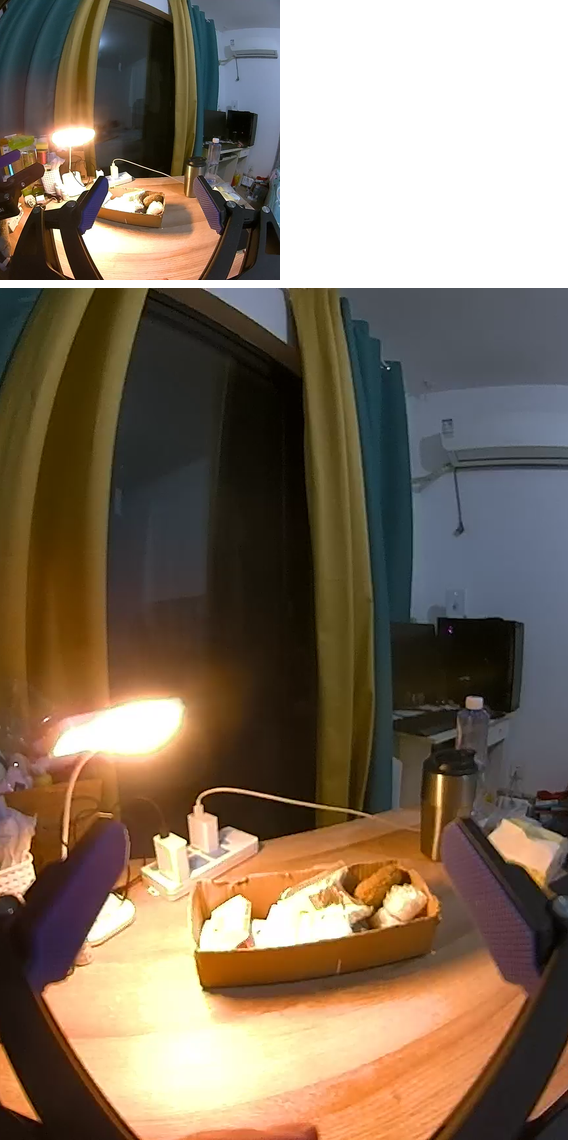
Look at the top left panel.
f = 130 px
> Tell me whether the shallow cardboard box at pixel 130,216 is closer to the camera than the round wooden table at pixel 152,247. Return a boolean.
False
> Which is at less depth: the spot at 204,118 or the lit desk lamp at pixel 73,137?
The lit desk lamp at pixel 73,137
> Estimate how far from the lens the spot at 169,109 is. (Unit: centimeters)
116.6 cm
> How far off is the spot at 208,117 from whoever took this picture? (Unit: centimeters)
143.0 cm
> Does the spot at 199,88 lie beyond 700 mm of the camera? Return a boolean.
True
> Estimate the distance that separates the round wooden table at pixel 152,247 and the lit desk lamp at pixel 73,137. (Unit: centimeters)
42.1 cm
